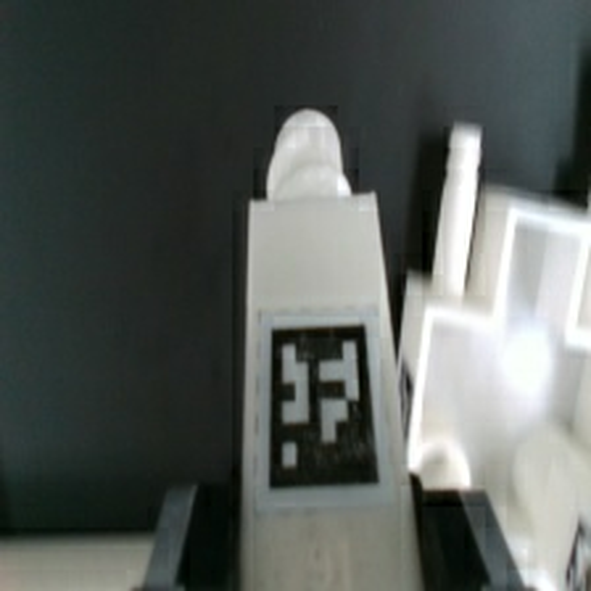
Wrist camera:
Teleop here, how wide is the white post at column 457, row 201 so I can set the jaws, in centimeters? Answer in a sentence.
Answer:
The real width of the white post at column 457, row 201 is roughly 1.6 centimeters.
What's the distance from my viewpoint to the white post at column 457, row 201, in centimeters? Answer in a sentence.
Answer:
The distance from the camera to the white post at column 457, row 201 is 20.5 centimeters.
